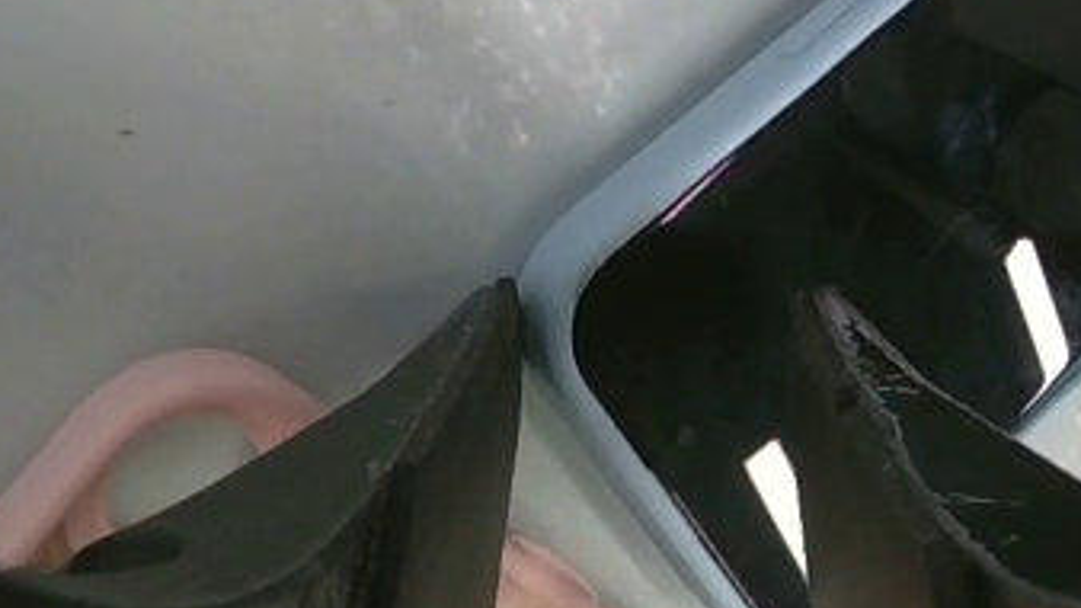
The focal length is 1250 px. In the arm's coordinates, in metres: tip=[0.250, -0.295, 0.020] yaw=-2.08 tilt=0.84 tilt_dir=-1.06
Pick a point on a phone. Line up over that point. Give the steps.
Phone: pixel (1005, 126)
Spot straight below the gripper: (646, 292)
Gap right in the picture ≈ 0.058 m
Gap up in the picture ≈ 0.014 m
Picture right, in the arm's axes = (cos(yaw), sin(yaw)) = (cos(-2.08), sin(-2.08)) = (-0.487, -0.873)
Picture up, in the arm's axes = (-sin(yaw), cos(yaw)) = (0.873, -0.487)
Move = gap right * picture right + gap up * picture up = 0.058 * (-0.487, -0.873) + 0.014 * (0.873, -0.487) = (-0.016, -0.057) m
Goal = tip + move = (0.250, -0.295) + (-0.016, -0.057) = (0.234, -0.352) m
Length of the move = sqrt((-0.016)^2 + (-0.057)^2) = 0.059 m
Lined up already (within 0.02 m)? 0.059 >= 0.02, so no
